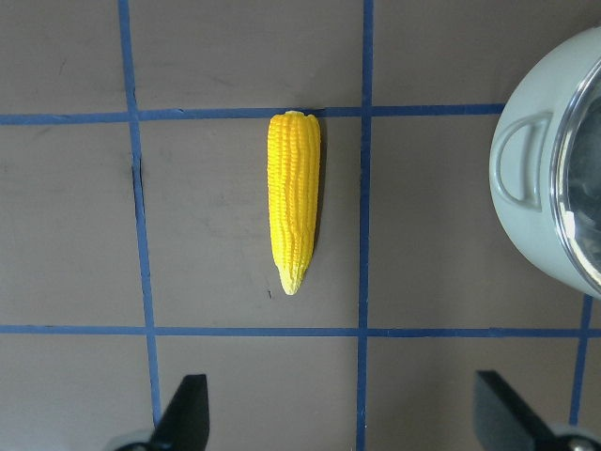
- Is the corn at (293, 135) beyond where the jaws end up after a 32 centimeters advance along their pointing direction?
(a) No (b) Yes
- a
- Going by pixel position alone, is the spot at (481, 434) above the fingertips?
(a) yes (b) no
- b
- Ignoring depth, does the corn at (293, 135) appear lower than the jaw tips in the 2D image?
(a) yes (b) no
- b
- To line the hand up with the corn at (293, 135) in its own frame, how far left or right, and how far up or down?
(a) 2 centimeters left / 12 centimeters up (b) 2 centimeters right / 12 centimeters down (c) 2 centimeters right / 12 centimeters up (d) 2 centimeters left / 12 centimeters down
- a
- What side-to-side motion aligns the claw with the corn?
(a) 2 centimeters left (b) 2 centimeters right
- a
